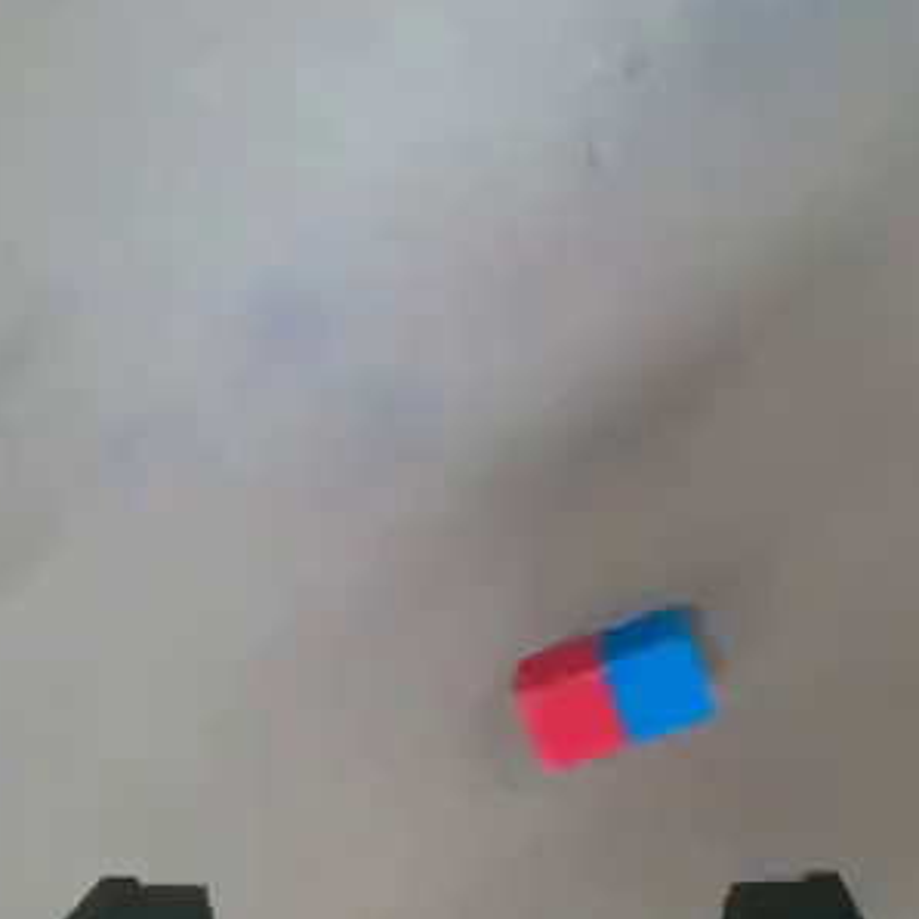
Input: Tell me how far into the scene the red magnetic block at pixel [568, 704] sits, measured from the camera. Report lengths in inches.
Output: 17.9 inches
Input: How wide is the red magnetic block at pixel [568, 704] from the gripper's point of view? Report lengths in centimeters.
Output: 3.4 centimeters
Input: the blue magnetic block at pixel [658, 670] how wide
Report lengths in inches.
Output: 1.4 inches
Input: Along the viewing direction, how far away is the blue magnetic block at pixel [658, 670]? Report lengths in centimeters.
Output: 45.1 centimeters
